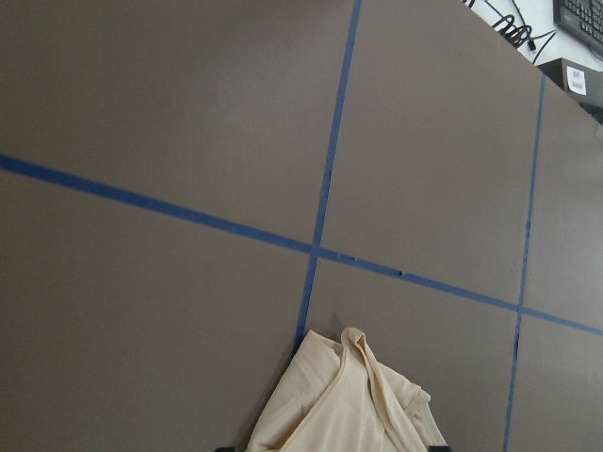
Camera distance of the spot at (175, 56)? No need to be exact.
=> About 36 centimeters from the camera.
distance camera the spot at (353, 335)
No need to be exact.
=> It's roughly 44 centimeters from the lens.
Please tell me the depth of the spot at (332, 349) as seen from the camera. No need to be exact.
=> Somewhere near 42 centimeters.
